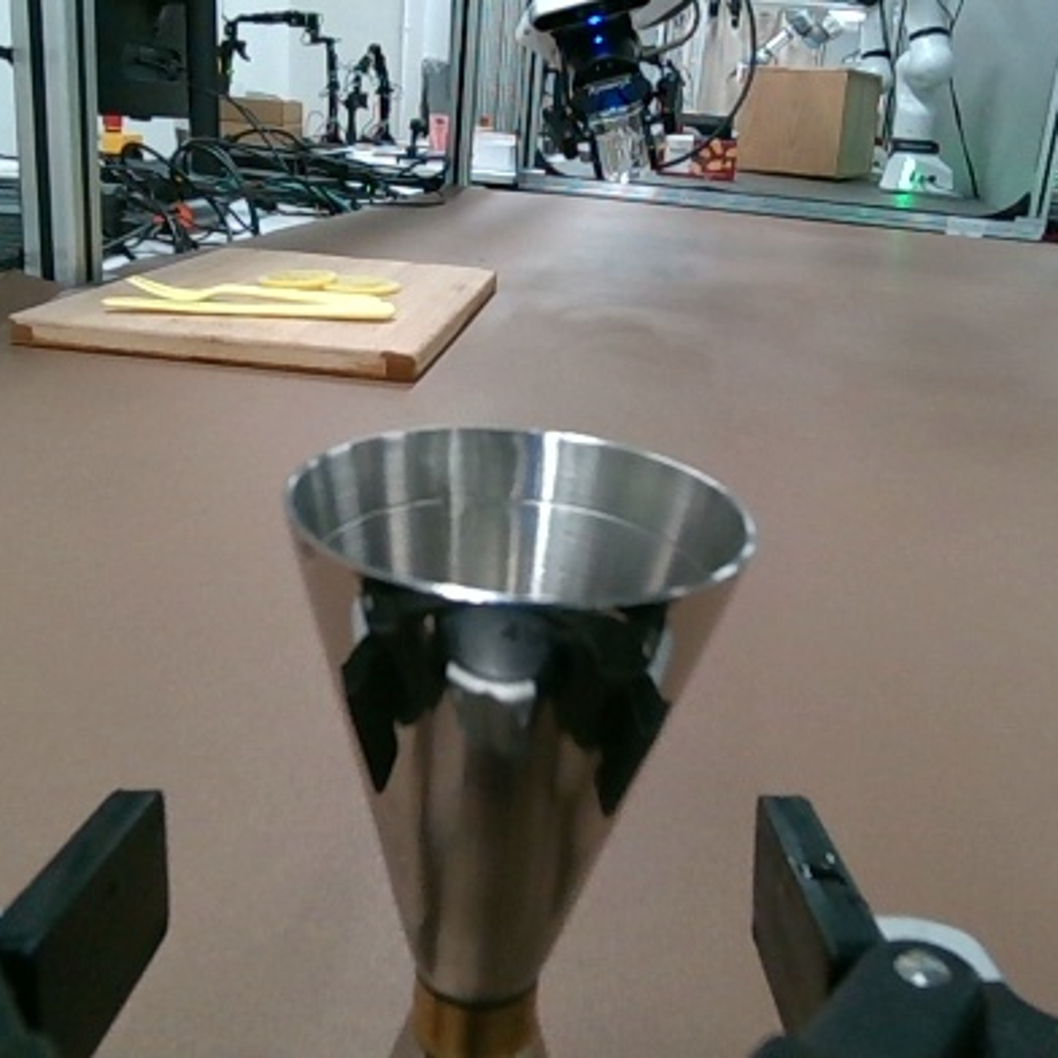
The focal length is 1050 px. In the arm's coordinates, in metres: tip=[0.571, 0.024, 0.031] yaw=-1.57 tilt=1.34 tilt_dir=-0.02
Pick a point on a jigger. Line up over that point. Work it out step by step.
Jigger: at (516, 684)
Where the gripper would land: (455, 1037)
Error right in the picture ≈ 0.006 m
Error up in the picture ≈ -0.057 m, after correcting for the viewing angle (in raw pixels, the point is above the landing spot)
Picture right, in the arm's axes = (cos(yaw), sin(yaw)) = (cos(-1.57), sin(-1.57)) = (0.001, -1.000)
Picture up, in the arm's axes = (-sin(yaw), cos(yaw)) = (1.000, 0.001)
Move = error right × picture right + error up × picture up = 0.006 × (0.001, -1.000) + (-0.057) × (1.000, 0.001) = (-0.057, -0.006) m
New position = tip + move = (0.571, 0.024) + (-0.057, -0.006) = (0.514, 0.018) m
Distance to move = √((-0.057)² + (-0.006)²) = 0.057 m
Lined up before moving (within 0.02 m)? 0.057 ≥ 0.02, so no
